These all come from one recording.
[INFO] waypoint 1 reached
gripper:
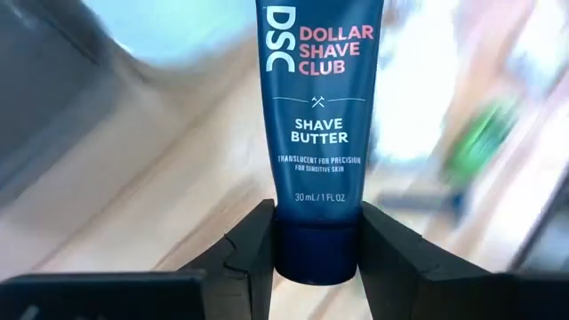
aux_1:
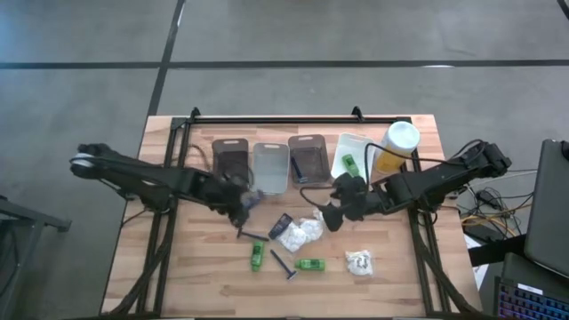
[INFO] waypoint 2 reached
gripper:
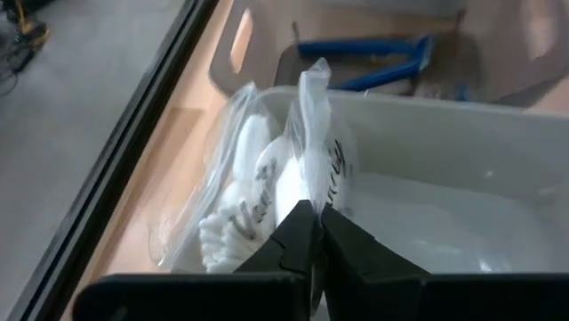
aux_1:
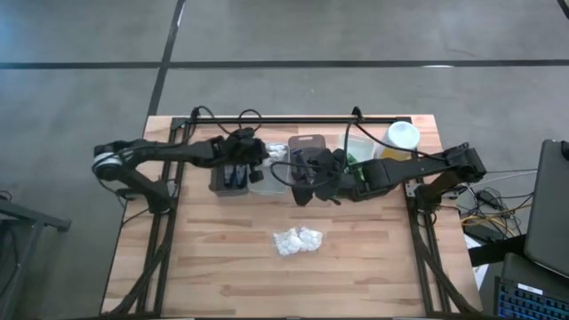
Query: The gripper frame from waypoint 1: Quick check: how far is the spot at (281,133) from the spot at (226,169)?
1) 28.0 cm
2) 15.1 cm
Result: 2
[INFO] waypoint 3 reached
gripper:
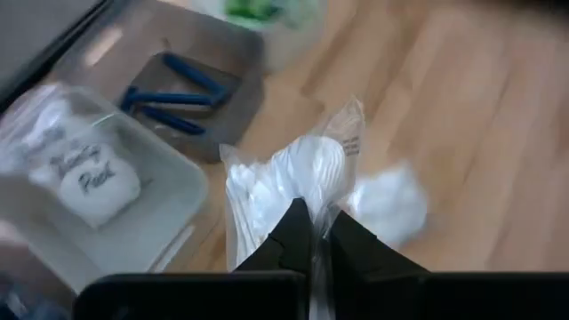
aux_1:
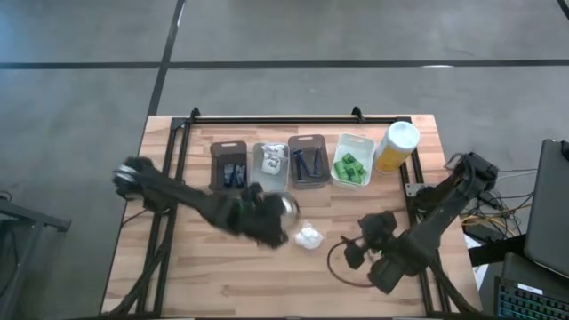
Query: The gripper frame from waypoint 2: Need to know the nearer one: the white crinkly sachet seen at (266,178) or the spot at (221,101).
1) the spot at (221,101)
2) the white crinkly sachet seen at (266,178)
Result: 2
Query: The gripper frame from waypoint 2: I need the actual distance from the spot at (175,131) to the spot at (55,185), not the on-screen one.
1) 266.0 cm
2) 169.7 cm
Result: 2
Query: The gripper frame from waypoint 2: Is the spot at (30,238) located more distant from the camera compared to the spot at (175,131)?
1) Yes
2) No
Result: 1
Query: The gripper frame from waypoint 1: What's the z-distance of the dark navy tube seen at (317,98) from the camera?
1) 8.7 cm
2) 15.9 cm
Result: 1
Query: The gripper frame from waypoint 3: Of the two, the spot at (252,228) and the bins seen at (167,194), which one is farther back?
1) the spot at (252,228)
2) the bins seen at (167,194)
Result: 2
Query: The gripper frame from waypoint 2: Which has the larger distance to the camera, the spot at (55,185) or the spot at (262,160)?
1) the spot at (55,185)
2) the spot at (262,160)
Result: 1
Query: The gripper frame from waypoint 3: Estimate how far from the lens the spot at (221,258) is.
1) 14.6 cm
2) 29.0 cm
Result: 2
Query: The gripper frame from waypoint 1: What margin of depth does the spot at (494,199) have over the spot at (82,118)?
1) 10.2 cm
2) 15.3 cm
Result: 2
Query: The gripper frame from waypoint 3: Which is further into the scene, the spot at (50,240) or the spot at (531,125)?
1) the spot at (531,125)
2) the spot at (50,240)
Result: 1
